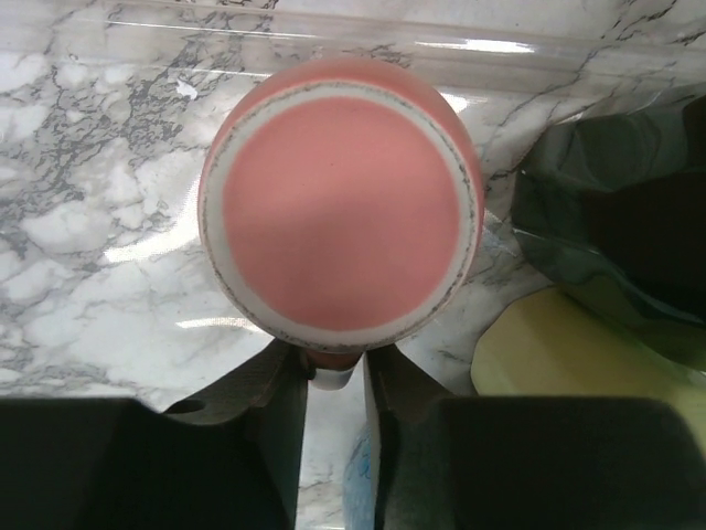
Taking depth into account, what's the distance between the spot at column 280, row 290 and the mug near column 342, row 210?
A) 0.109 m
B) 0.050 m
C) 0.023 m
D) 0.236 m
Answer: C) 0.023 m
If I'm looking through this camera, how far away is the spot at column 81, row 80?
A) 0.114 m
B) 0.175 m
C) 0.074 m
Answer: B) 0.175 m
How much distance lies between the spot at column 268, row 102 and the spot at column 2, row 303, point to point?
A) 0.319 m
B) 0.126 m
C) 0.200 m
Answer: C) 0.200 m
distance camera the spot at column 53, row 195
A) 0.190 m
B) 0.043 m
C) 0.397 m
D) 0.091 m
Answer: A) 0.190 m
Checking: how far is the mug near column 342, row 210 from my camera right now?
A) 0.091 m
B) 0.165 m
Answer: A) 0.091 m
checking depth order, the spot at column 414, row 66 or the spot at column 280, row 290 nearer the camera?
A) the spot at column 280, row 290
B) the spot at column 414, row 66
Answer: A) the spot at column 280, row 290
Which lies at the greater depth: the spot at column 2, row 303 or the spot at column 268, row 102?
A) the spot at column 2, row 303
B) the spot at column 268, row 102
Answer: A) the spot at column 2, row 303
